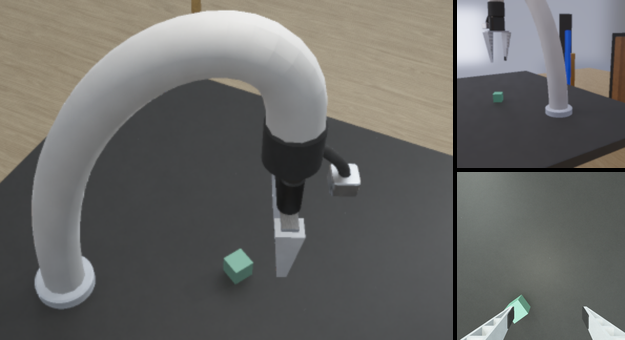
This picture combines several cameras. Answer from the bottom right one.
Estimate the true distance between the block at (519, 308) and point (522, 251). Use m. Round it. Leave out the unit.
Answer: 0.11
Camera-to-block at (519, 308) range? Use m. Round it. Leave out the unit.
Answer: 0.25
How far off is point (522, 302) from whoever took this picture? Use m. Round it. Leave out the unit.
Answer: 0.27
Estimate the distance that separates point (598, 209) and point (526, 215). Use m. Round it. Leave out the unit.
Answer: 0.16
